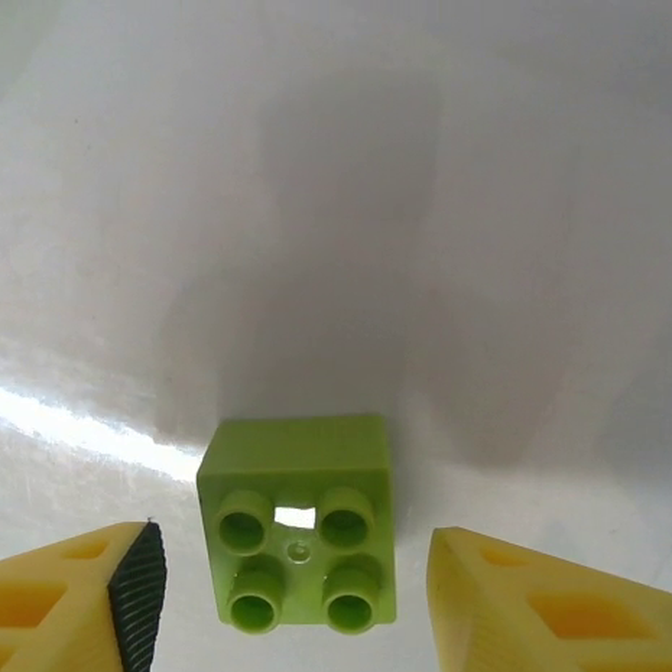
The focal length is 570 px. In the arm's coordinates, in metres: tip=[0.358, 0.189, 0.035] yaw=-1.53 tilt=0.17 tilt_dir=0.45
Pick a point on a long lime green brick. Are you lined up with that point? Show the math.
Long lime green brick: at (294, 490)
Going straight down, the gripper lands at: (294, 549)
Gap right in the image ≈ -0.001 m
Gap up in the image ≈ 0.011 m
Image right, in the arm's axes = (cos(yaw), sin(yaw)) = (cos(-1.53), sin(-1.53)) = (0.041, -0.999)
Image up, in the arm's axes = (-sin(yaw), cos(yaw)) = (0.999, 0.041)
Move = gap right × image right + gap up × image up = -0.001 × (0.041, -0.999) + 0.011 × (0.999, 0.041) = (0.011, 0.001) m
Goal = tip + move = (0.358, 0.189) + (0.011, 0.001) = (0.369, 0.190) m
Distance to move = √(0.011² + 0.001²) = 0.011 m
Lined up (within 0.02 m)? 0.011 < 0.02, so yes
